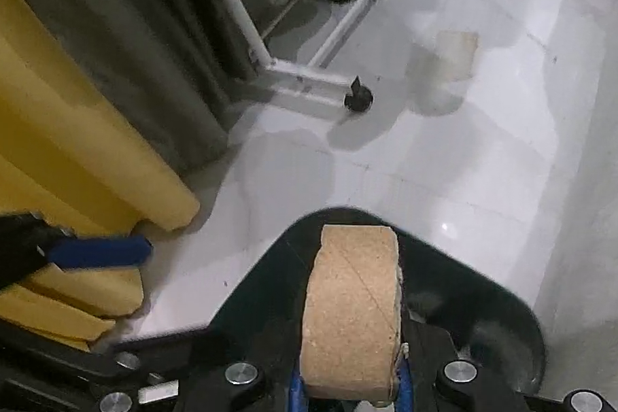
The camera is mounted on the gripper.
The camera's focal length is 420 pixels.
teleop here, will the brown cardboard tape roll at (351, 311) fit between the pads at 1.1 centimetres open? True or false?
False
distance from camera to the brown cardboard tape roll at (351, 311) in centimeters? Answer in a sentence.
The brown cardboard tape roll at (351, 311) has a depth from the camera of 8.7 centimetres.
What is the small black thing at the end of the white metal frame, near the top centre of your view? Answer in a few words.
a caster wheel
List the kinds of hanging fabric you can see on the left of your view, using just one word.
curtains
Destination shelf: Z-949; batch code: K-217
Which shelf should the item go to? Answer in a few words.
Shelf Z-949
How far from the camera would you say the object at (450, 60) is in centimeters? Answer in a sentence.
Looking through the camera, the object at (450, 60) is about 75.6 centimetres away.
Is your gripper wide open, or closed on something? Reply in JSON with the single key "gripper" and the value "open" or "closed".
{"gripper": "closed"}
